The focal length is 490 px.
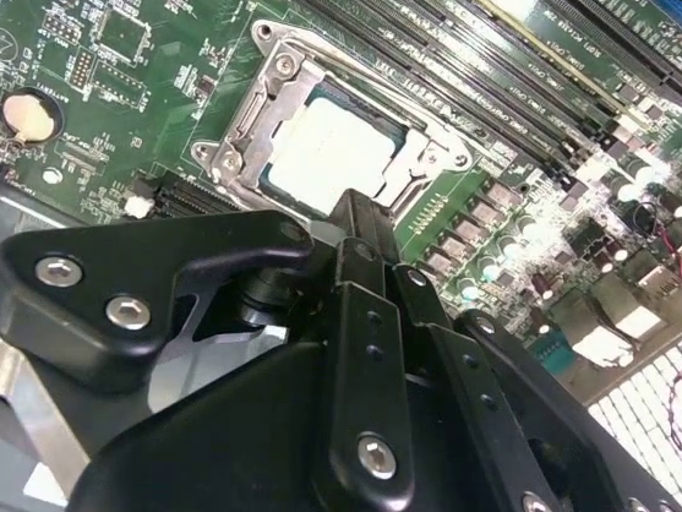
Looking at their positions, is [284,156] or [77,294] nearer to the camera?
[77,294]

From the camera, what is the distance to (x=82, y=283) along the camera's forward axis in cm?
7.0

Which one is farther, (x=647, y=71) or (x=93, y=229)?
(x=647, y=71)

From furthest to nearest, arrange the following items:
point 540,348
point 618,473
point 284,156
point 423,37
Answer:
point 540,348, point 284,156, point 423,37, point 618,473

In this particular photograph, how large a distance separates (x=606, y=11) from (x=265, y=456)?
7.41 inches

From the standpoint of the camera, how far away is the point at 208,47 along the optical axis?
183 millimetres

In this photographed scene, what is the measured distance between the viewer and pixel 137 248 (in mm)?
82

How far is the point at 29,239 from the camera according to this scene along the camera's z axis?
72 mm

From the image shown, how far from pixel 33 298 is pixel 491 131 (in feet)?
0.59

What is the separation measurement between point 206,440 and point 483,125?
0.17m

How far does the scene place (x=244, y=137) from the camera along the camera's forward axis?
0.20 meters

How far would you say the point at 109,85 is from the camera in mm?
191

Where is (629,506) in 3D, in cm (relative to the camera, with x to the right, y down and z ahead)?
(4.7, 4.0, 8.0)

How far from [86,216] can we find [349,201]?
143 millimetres

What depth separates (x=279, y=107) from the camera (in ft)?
0.62

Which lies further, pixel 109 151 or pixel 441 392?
pixel 109 151

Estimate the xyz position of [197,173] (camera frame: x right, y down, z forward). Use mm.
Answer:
(-64, -37, 212)

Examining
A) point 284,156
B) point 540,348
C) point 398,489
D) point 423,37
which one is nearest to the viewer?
point 398,489

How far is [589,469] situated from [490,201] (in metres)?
0.14

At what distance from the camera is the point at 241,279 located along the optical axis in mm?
105

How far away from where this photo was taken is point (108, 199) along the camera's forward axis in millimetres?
219

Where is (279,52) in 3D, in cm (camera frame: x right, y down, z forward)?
(-2.3, -7.7, 18.0)

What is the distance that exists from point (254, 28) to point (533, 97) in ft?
0.37
